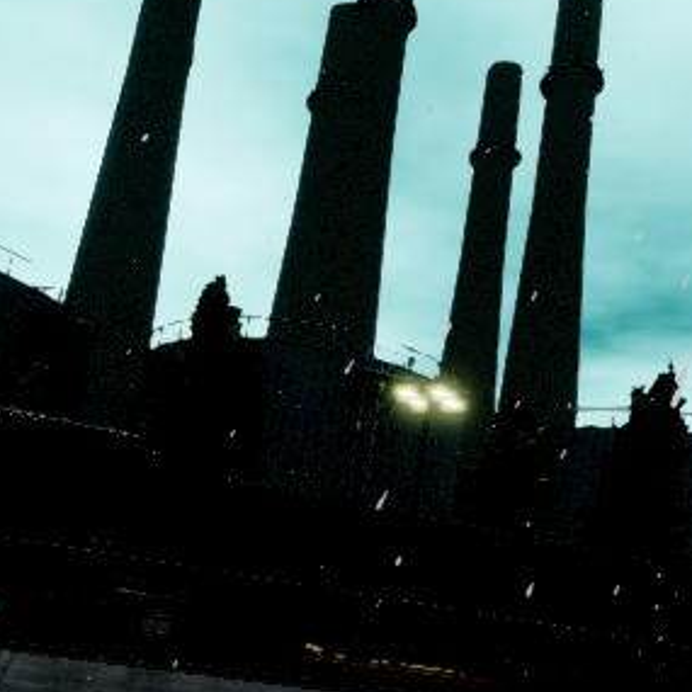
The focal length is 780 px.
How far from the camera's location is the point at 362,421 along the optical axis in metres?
36.6

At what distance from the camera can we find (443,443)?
40.0 meters

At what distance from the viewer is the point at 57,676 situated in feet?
38.5

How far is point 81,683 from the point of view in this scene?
11411mm

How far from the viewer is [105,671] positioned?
43.2ft

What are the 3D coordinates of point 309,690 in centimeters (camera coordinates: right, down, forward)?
(-76, 721, 1514)

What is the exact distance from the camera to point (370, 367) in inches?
1387

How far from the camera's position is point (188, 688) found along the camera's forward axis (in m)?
12.7

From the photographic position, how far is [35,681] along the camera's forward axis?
10.9 meters

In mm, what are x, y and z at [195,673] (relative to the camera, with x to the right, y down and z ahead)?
(-3300, 7217, 15859)

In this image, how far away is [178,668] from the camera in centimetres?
1599
